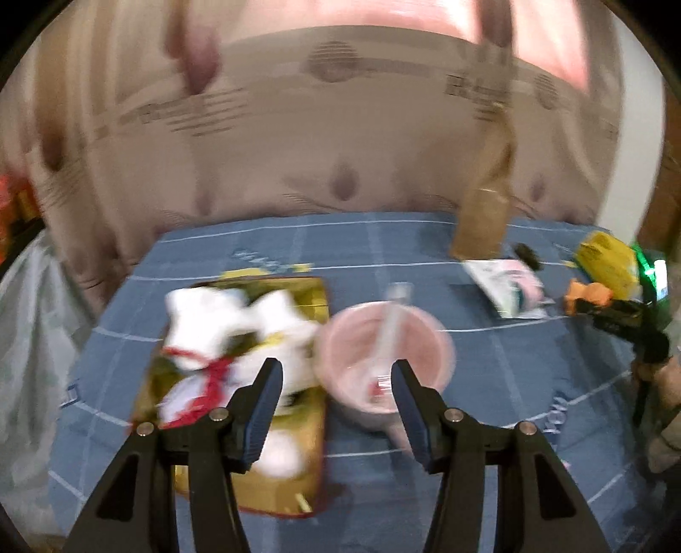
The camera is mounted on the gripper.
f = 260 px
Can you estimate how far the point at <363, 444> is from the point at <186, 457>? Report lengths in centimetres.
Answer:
17
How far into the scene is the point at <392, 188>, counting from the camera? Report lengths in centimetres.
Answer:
46
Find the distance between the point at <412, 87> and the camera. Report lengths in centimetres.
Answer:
32
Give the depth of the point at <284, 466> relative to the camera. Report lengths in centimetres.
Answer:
16
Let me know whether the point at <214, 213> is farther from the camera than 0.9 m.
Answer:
No.
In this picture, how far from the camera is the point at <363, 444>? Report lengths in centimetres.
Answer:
20
